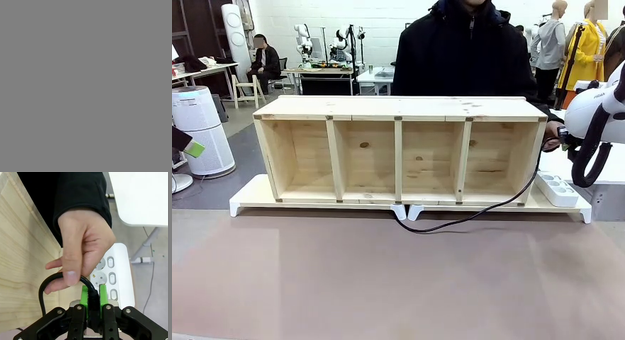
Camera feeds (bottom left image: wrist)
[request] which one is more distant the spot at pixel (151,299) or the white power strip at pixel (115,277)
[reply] The spot at pixel (151,299).
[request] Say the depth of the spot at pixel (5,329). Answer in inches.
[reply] 4.7 in.
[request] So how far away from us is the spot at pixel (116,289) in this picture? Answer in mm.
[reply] 288 mm.
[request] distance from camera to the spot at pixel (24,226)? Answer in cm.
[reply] 18.4 cm.
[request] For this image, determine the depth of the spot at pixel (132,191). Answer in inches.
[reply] 20.7 in.
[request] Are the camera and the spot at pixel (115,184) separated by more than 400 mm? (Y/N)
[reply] Y.
